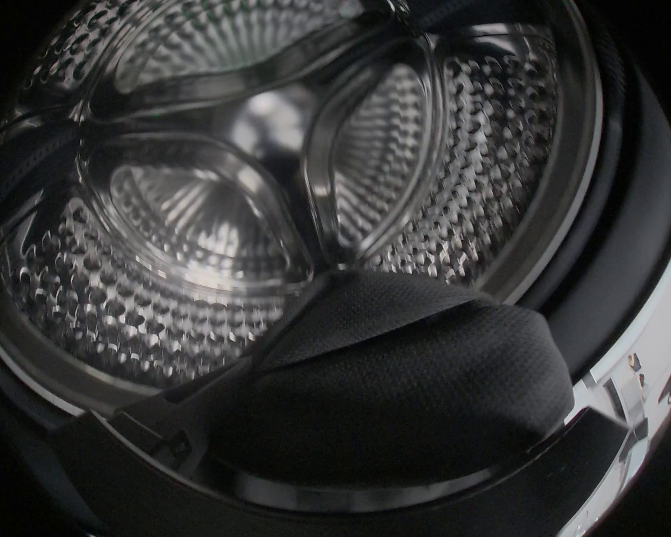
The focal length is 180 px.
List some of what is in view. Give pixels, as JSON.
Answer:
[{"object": "dark rubber door seal", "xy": [616, 244]}, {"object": "perforated steel drum", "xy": [209, 231]}]

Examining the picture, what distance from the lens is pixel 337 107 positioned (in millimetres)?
160

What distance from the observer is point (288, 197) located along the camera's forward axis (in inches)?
8.16

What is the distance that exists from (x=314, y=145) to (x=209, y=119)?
0.379ft

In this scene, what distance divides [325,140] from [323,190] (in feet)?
0.20

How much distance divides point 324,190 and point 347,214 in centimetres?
5.6

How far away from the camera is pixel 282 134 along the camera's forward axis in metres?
0.15

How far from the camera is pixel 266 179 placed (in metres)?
0.19

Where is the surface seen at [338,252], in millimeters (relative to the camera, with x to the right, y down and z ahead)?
(5, -24, 294)

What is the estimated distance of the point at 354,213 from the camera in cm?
26.0

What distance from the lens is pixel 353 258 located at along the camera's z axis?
30.8 cm

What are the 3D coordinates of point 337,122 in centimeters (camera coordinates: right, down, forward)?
(0.2, -16.5, 17.2)

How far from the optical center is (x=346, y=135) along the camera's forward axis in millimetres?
190

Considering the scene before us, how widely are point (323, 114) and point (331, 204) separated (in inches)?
4.37

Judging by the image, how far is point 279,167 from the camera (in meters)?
0.18
